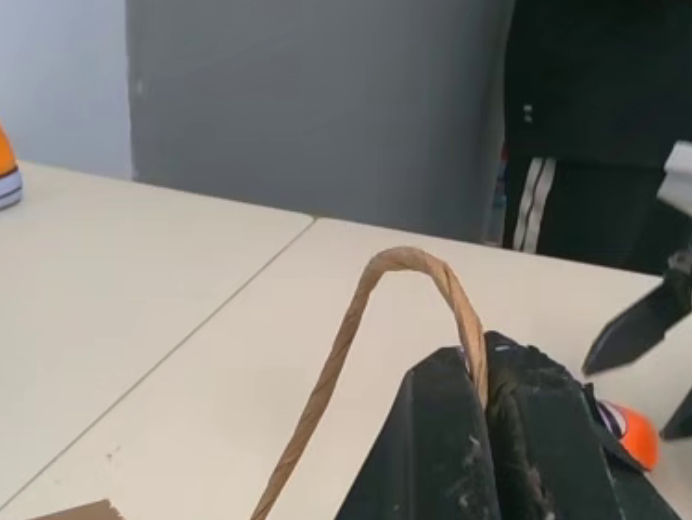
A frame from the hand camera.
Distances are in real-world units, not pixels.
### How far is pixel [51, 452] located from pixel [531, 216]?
~77.8 cm

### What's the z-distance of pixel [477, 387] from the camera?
About 7.9 cm from the camera.

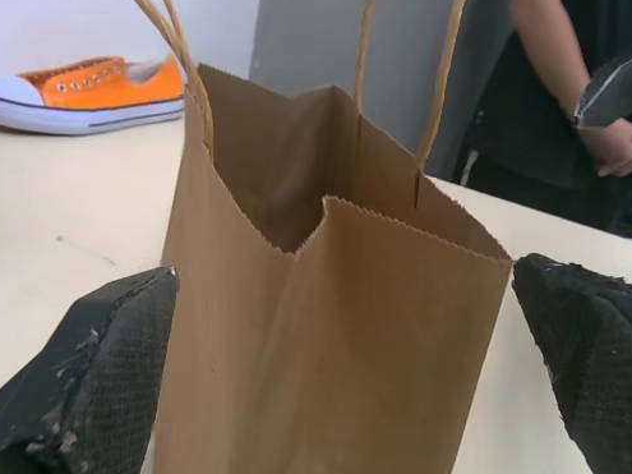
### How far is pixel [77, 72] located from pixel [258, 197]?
~40.0 cm

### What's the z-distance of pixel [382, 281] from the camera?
About 11.4 cm from the camera.

